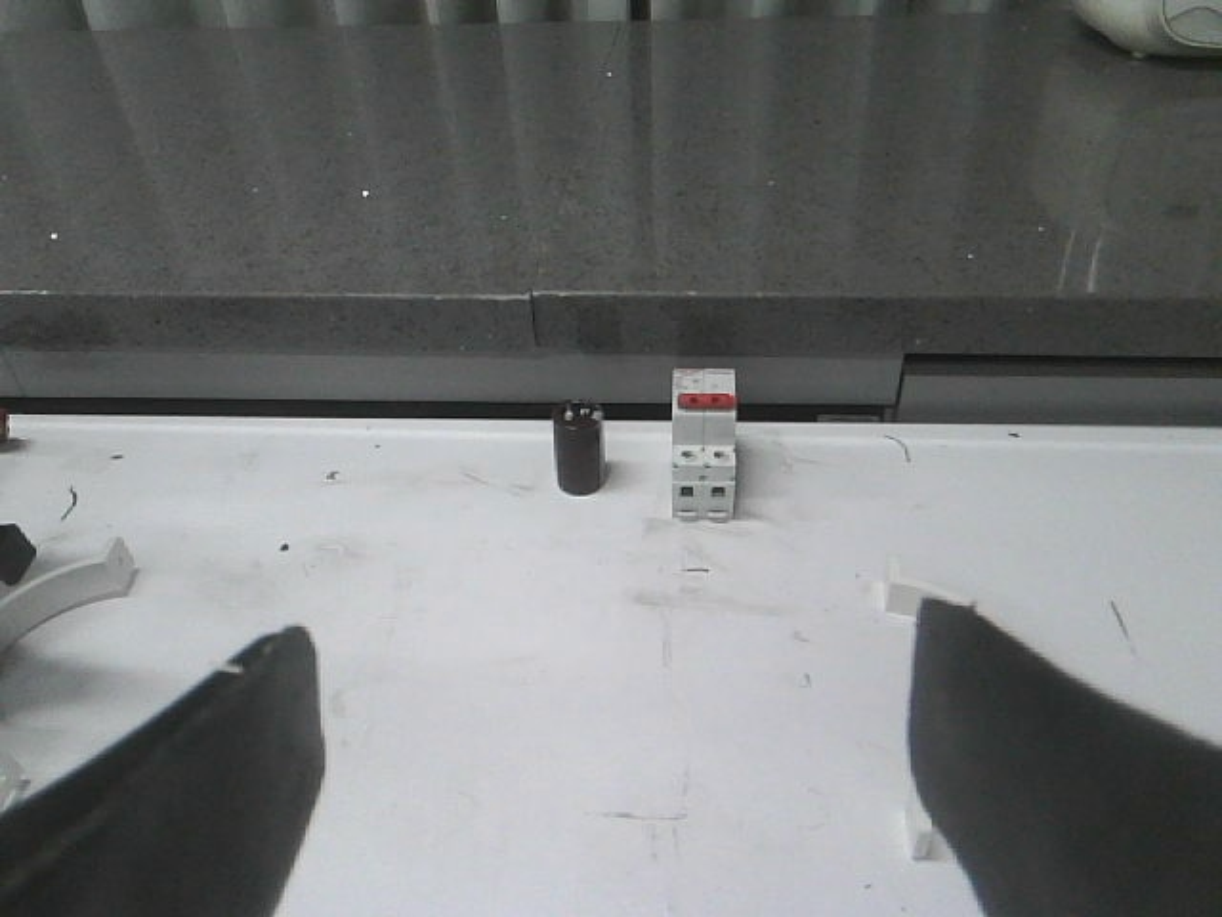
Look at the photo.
- Whats the length of the breaker at (703, 444)
In millimetres, please.
- around 86 millimeters
- Teleop here, how wide is the breaker at (703, 444) so I can set the jaws? In millimetres, please.
- About 36 millimeters across.
- Tell me how far into the scene the breaker at (703, 444) sits, measured from the camera. In millimetres, please.
- 531 millimeters or so.
